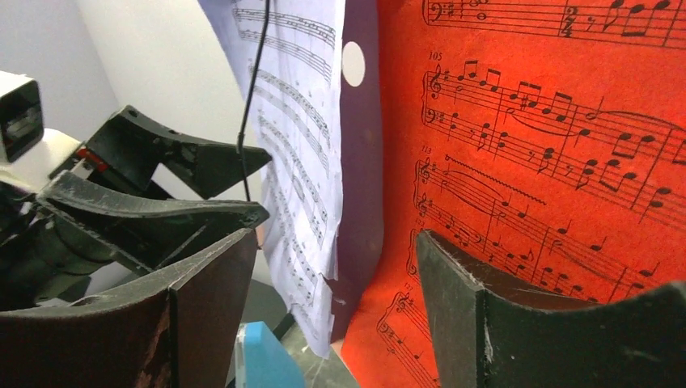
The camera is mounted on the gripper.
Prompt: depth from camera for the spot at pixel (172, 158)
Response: The spot at pixel (172, 158) sits 291mm from the camera.

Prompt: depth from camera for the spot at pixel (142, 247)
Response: The spot at pixel (142, 247) sits 224mm from the camera.

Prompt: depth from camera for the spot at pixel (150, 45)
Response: The spot at pixel (150, 45) sits 682mm from the camera.

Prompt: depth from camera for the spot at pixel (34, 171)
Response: The spot at pixel (34, 171) sits 216mm from the camera.

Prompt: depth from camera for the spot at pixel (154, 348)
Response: The spot at pixel (154, 348) sits 73mm from the camera.

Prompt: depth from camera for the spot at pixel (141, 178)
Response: The spot at pixel (141, 178) sits 269mm from the camera.

